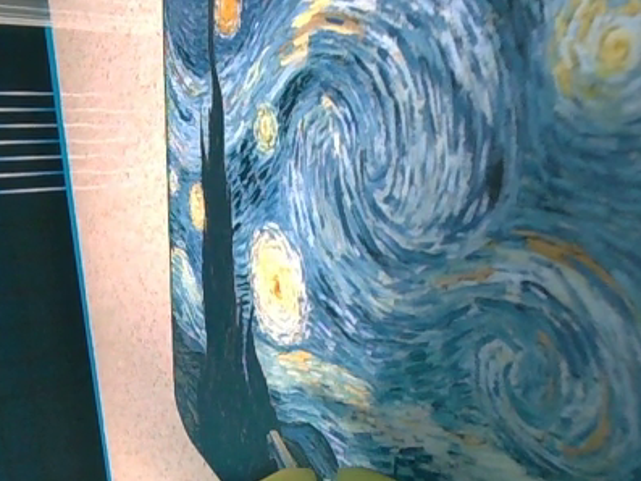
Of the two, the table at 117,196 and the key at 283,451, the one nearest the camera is the key.
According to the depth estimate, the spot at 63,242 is 72.9cm from the camera.
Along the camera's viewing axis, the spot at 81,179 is 61.3cm out.
